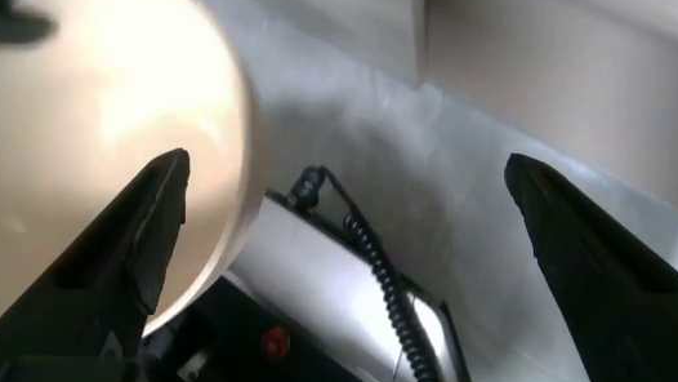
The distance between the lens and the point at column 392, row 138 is 64.2 centimeters.
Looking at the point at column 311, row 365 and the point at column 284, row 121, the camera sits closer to the point at column 311, row 365.
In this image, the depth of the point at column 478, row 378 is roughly 61.8 centimeters.
